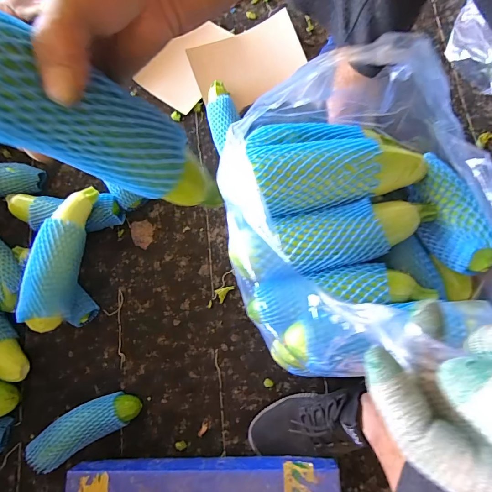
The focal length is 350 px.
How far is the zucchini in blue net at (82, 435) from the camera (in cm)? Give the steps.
Opposite edges: (26, 462), (135, 395)
Physical size ≈ 21.7 cm
Size in pixels = √((135 − 26)² + (462 − 395)²) = 128 px
Depth = focal length × physical size / size in pixels = 350 × 21.7 / 128 = 59.3 cm
